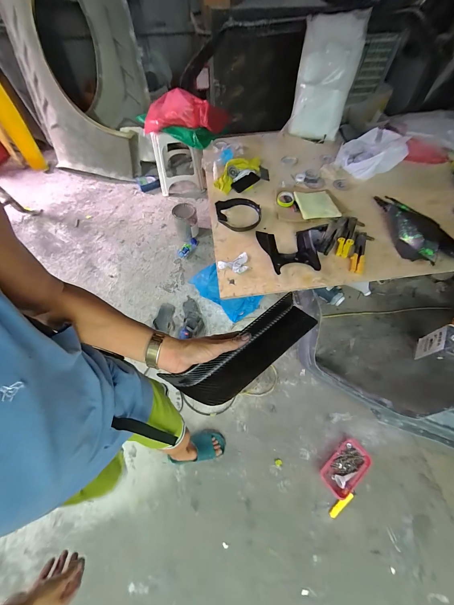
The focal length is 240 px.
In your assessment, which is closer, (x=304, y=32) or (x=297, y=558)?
(x=297, y=558)

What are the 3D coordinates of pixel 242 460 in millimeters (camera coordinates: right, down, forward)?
(71, 722, 1096)

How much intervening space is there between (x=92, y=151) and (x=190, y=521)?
91.77 inches

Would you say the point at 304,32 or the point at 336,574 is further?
the point at 304,32

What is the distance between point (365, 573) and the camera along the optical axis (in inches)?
36.40

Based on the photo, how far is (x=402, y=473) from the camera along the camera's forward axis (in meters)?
1.06

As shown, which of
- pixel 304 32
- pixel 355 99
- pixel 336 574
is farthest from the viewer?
pixel 355 99

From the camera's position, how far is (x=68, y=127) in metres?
1.69

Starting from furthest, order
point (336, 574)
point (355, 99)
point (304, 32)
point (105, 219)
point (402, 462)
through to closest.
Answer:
point (105, 219), point (355, 99), point (304, 32), point (402, 462), point (336, 574)

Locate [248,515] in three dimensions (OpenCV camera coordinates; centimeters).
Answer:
(8.8, 89.4, 100.7)

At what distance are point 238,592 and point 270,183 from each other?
72.35 inches

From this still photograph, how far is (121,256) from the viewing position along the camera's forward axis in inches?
64.24

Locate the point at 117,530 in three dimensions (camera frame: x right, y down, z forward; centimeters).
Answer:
(-45.4, 94.8, 99.9)

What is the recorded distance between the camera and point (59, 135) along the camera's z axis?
1.72m

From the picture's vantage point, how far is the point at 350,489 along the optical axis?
3.350 ft

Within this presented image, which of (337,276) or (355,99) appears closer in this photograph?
(337,276)

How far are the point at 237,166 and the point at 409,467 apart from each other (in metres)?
1.71

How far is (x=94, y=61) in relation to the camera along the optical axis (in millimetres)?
1691

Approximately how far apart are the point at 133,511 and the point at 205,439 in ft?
1.32

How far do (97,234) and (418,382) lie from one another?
7.046 feet

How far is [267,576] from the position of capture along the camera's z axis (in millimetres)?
917

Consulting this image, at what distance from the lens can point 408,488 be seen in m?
1.02

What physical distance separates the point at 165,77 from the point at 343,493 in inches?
116.06
